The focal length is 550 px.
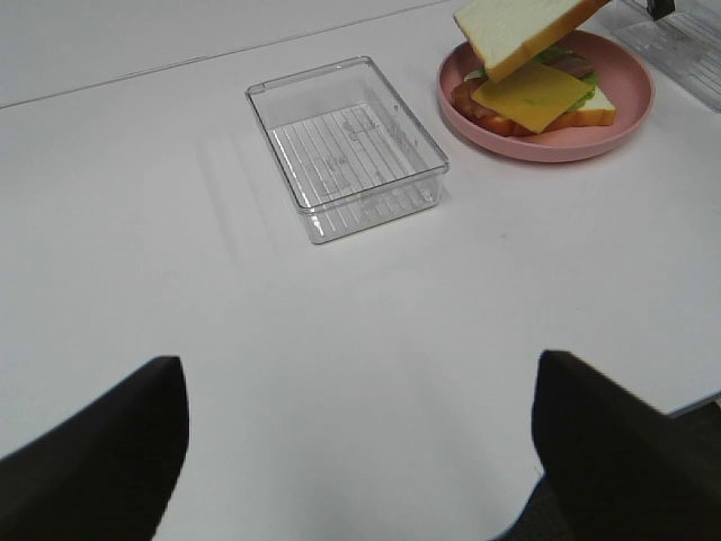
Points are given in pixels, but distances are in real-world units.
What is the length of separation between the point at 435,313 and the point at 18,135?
0.488 metres

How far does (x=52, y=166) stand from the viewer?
1.848 ft

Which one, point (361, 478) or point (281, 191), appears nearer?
point (361, 478)

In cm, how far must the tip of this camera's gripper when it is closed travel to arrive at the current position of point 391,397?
27.0

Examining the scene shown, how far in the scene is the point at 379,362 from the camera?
398 mm

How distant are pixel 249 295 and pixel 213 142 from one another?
0.678ft

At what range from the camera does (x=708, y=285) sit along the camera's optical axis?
42.7 centimetres

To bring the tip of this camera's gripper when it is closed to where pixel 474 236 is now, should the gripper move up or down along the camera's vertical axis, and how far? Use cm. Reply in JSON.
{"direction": "up", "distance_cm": 4.0}

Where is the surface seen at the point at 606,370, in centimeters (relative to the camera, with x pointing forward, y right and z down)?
(38.6, 17.1, 8.6)

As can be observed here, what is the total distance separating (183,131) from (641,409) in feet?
1.870

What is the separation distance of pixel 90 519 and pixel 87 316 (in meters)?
0.401

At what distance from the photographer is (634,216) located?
0.477m

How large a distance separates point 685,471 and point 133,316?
16.76 inches

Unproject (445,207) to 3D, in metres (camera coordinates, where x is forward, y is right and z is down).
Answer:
(0.497, 0.078, -0.034)

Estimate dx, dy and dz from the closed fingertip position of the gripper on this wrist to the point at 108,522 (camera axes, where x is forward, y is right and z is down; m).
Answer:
(-0.035, -0.038, 0.010)

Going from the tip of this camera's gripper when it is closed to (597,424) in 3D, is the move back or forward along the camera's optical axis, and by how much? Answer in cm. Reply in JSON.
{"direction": "back", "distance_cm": 2.7}

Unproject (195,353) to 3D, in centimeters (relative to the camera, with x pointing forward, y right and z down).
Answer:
(41.2, -12.1, 7.9)

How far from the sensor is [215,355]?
1.346ft

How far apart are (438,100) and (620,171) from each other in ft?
0.647

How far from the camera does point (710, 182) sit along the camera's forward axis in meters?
0.499

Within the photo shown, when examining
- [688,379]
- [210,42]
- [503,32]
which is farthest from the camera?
[210,42]

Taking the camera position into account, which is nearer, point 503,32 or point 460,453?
point 460,453

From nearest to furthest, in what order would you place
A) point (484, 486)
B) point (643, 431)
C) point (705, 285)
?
point (643, 431) < point (484, 486) < point (705, 285)

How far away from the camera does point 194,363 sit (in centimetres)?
40.7

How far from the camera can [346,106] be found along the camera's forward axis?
602 mm

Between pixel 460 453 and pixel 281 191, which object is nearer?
pixel 460 453

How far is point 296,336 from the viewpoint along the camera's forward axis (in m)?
0.417
